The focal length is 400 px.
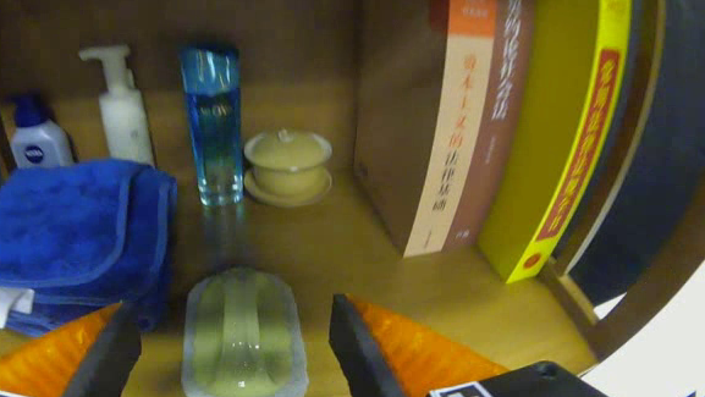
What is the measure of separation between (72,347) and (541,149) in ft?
1.077

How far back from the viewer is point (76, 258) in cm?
24.0

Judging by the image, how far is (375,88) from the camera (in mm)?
405

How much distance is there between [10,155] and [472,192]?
1.755ft

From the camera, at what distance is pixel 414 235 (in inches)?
14.63

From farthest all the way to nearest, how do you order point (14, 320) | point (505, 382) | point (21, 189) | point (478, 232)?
1. point (478, 232)
2. point (21, 189)
3. point (14, 320)
4. point (505, 382)

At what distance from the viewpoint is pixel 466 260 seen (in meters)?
0.387

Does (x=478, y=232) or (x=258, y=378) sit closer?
(x=258, y=378)

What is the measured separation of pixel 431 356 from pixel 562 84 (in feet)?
0.809

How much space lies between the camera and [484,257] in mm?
392

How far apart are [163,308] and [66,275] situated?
0.081 metres

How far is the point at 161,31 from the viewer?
13.82 inches

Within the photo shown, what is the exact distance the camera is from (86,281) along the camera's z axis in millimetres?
233

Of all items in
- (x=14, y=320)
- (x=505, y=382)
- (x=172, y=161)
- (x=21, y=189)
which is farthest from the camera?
(x=172, y=161)

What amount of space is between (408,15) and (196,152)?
0.265m

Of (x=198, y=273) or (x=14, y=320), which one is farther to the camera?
(x=198, y=273)

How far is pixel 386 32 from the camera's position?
351 mm

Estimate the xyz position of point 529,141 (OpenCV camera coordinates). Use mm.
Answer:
(153, -48, 312)

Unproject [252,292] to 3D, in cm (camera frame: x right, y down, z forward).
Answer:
(-6.2, 7.2, 25.1)

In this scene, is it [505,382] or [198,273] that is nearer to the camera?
[505,382]

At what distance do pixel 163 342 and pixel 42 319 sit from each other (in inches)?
3.72

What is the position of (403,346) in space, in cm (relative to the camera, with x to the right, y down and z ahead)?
(2.0, 5.4, 12.2)

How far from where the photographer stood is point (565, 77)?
0.257 metres
